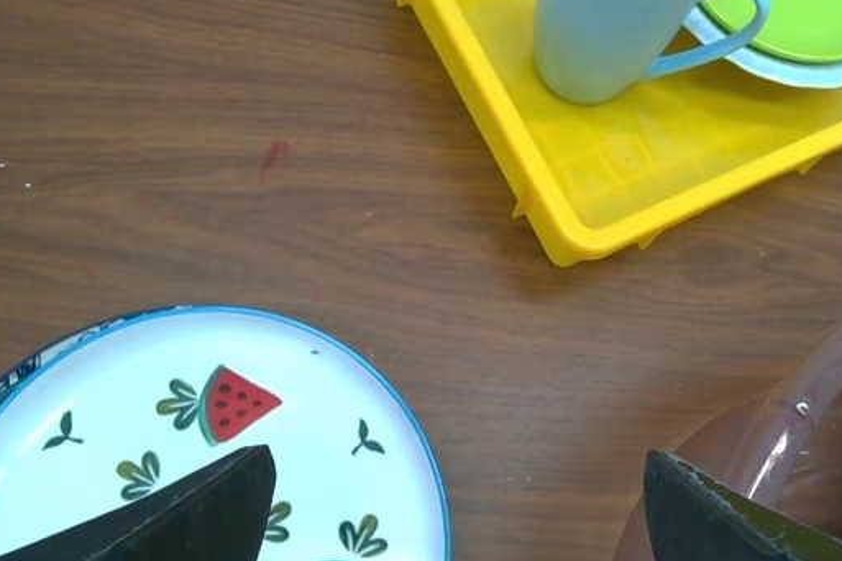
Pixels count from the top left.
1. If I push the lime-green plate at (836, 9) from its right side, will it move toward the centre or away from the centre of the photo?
toward the centre
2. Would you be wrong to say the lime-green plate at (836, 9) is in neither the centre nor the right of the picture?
yes
